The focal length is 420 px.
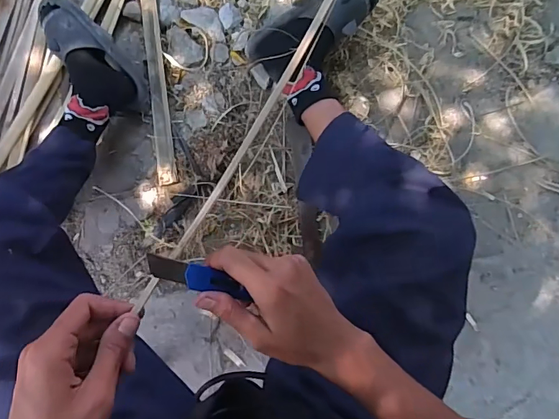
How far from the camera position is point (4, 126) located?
865 mm

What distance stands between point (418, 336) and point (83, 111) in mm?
686

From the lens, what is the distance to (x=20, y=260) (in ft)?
1.894

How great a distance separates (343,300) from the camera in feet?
2.201

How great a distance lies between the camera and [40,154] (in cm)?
68.0

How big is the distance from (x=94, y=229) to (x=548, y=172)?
99.3 centimetres

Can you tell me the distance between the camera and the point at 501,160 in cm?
98.6

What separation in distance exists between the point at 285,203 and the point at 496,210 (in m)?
0.459

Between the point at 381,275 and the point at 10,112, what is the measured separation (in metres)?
0.850

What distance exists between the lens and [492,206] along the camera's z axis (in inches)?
38.61

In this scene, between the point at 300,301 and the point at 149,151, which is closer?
the point at 300,301

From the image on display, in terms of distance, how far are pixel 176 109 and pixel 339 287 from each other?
53.0 cm

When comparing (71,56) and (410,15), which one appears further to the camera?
(410,15)

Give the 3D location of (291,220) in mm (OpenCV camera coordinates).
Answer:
(21, 20, 902)

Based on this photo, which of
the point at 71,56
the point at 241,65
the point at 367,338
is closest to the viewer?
the point at 367,338

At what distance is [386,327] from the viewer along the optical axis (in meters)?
0.589

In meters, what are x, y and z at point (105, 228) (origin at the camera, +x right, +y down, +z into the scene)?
(-0.369, 0.039, 0.862)

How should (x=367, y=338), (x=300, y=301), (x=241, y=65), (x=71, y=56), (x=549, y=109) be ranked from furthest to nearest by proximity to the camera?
(x=549, y=109)
(x=241, y=65)
(x=71, y=56)
(x=367, y=338)
(x=300, y=301)

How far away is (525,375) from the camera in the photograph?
0.921 m

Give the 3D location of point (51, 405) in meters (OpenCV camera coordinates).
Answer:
(-0.150, 0.128, 0.274)

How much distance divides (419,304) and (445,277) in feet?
0.165

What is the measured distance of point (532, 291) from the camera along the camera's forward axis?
960 millimetres

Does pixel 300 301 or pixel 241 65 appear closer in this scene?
pixel 300 301
